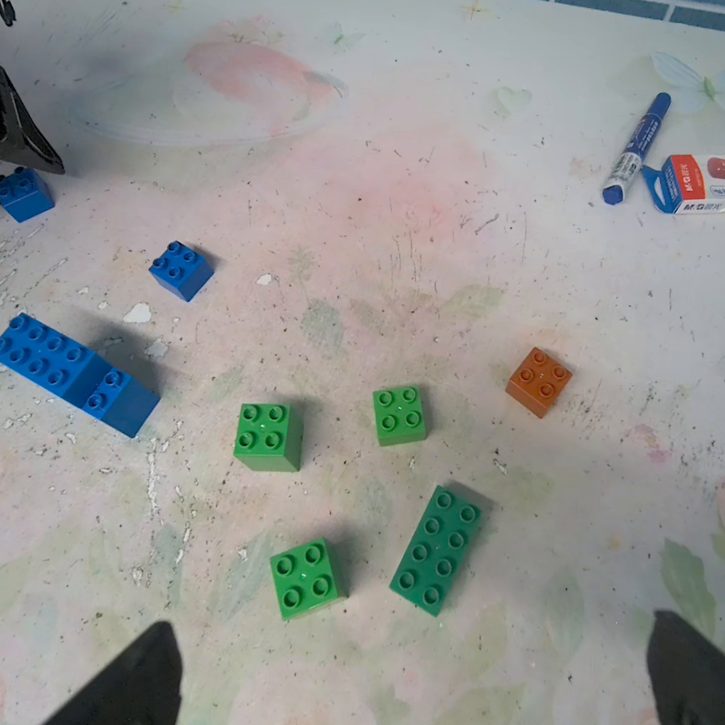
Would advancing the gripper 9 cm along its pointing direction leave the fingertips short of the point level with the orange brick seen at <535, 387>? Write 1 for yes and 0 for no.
1
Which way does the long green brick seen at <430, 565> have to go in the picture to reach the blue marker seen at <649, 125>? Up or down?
up
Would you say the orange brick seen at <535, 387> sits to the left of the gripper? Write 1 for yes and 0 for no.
0
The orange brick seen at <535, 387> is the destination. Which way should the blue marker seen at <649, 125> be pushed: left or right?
left
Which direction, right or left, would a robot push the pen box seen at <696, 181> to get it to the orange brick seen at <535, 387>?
left
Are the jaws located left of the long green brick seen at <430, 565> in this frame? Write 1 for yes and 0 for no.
1
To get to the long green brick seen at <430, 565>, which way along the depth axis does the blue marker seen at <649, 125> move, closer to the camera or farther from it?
closer
